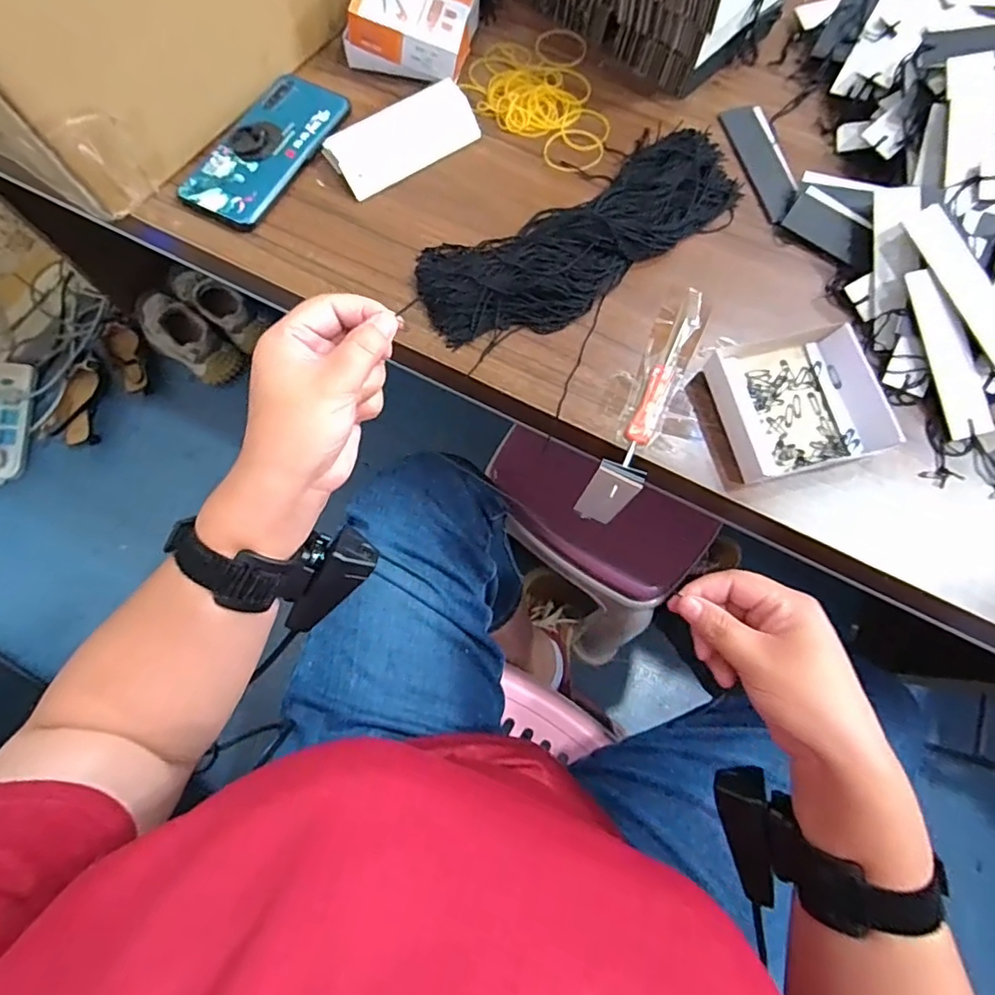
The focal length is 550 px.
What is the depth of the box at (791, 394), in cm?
40.3
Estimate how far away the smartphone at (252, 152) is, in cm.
47.6
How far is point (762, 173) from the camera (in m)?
0.486
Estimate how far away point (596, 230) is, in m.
0.434
